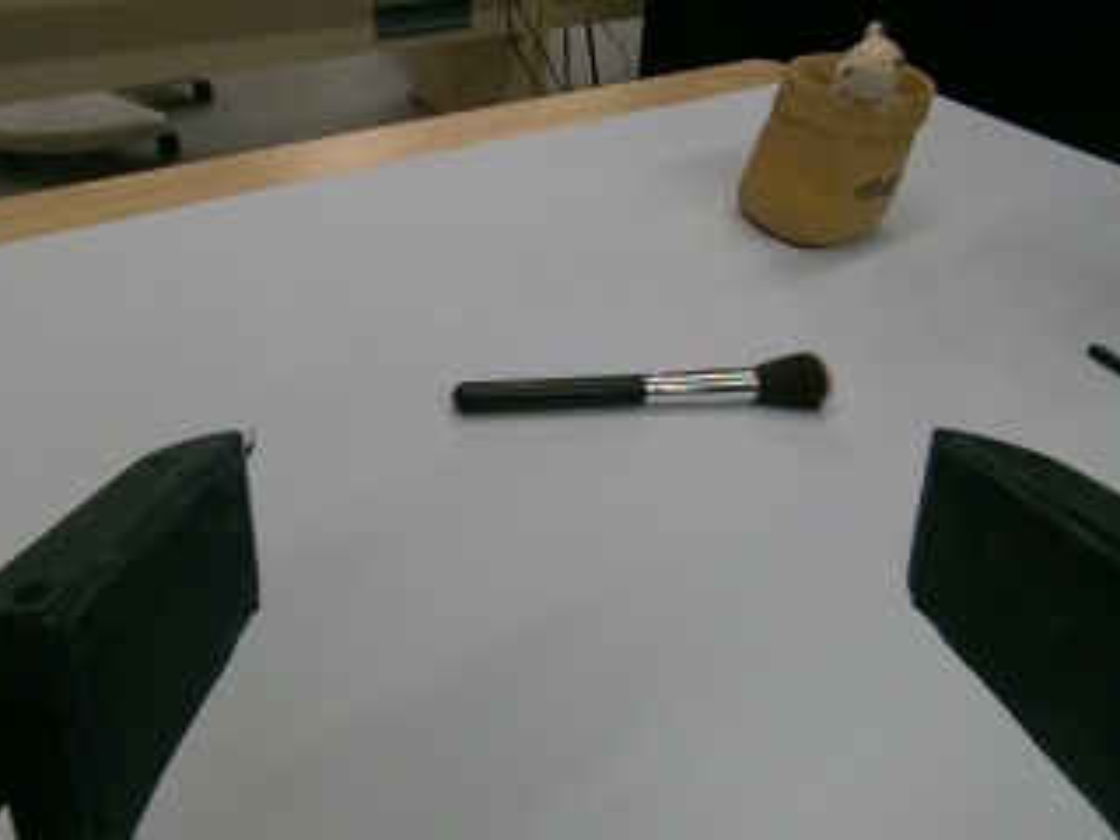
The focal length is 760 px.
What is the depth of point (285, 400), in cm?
29.2
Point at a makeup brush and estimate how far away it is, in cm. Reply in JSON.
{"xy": [785, 383], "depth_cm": 29.8}
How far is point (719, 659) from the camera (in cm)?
22.0
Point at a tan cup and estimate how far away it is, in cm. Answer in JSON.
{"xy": [827, 166], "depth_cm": 37.5}
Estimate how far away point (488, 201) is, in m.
0.423
